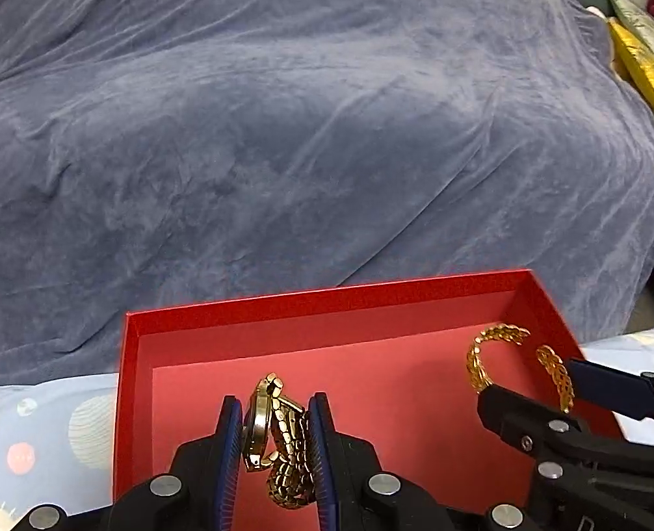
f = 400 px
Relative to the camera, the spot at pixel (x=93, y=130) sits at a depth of 48.8 cm.
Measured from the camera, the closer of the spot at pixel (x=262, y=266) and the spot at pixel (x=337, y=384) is the spot at pixel (x=337, y=384).
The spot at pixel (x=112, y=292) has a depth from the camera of 60.4 cm.
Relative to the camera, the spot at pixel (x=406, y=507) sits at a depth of 6.4 cm.
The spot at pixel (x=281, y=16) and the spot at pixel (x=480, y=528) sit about 92.1 cm from each other.
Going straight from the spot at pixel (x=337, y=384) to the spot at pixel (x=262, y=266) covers 42.7 cm.
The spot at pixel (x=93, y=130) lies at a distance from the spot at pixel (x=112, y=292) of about 27.2 cm.
